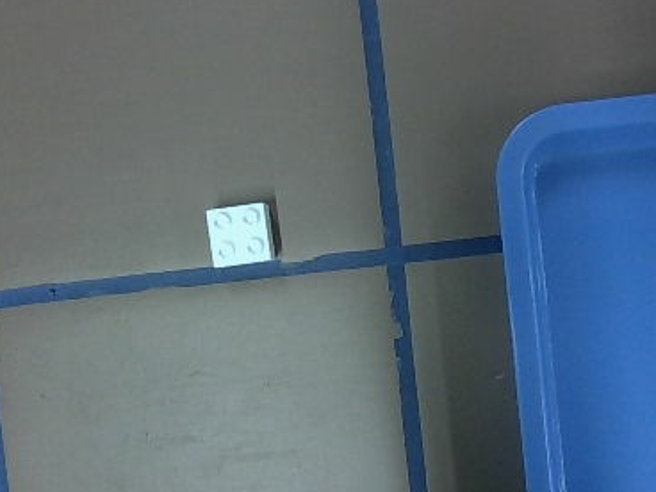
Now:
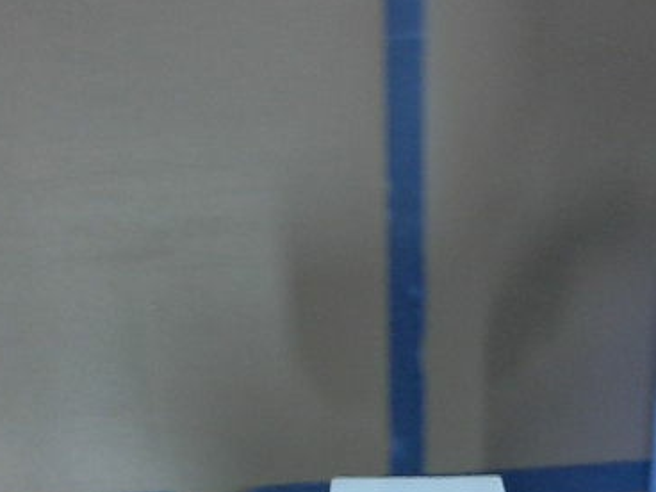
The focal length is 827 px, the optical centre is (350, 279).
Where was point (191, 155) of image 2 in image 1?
[284, 97]
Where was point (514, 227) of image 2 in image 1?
[432, 121]
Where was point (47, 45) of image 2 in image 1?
[221, 52]
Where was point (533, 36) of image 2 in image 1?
[434, 35]
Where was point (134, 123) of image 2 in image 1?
[259, 84]
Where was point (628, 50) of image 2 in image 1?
[476, 39]
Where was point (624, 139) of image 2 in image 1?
[479, 78]
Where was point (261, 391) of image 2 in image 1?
[318, 207]
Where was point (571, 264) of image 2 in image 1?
[461, 137]
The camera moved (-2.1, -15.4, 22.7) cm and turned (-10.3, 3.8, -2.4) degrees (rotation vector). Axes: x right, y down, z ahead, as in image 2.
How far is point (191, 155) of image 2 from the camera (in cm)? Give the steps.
In image 1: (284, 97)
Lens distortion: small
With the camera's turn undone = (284, 97) rotated by (10.3, -3.8, 2.4) degrees = (234, -73)
Shift in y = -73 − 155 = -228 px
Pixels from centre = -73 − 279 = -352 px
Depth = (focal length × move down − pixels from centre × move ahead) / shift = (827 × (-15.4) − (-352) × 22.7) / (-228) = (-12735.8 − (-7990.4)) / (-228) = -4745.4 / (-228) = 20.8 cm
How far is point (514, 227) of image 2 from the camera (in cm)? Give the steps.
In image 1: (432, 121)
Lens distortion: small
With the camera's turn undone = (432, 121) rotated by (10.3, -3.8, 2.4) degrees = (390, -37)
Shift in y = -37 − 227 = -264 px
Pixels from centre = -37 − 279 = -316 px
Depth = (focal length × move down − pixels from centre × move ahead) / shift = (827 × (-15.4) − (-316) × 22.7) / (-264) = (-12735.8 − (-7173.2)) / (-264) = -5562.6 / (-264) = 21.1 cm
